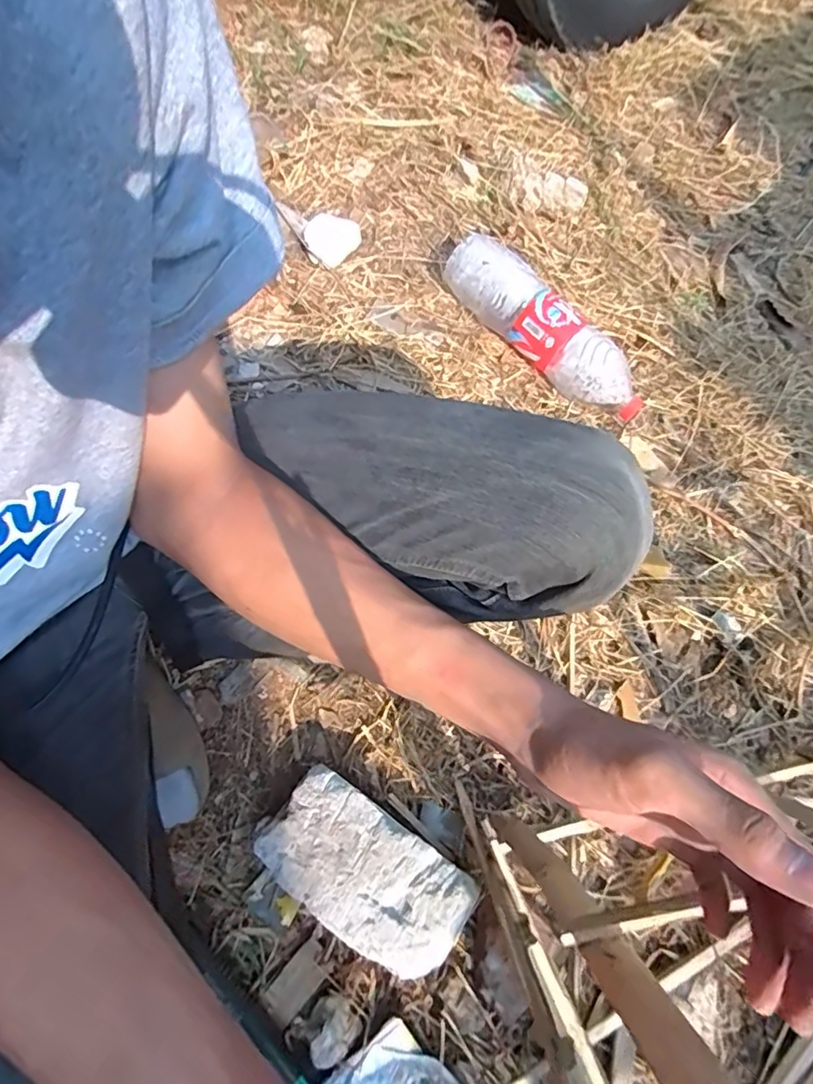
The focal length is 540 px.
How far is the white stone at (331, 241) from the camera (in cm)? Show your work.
Edges: (301, 241), (361, 241)
True span ~ 8.7 cm
Apparent span = 361 - 301 = 60 px
Depth = focal length * true span / apparent span = 540 * 8.7 / 60 = 78.3 cm
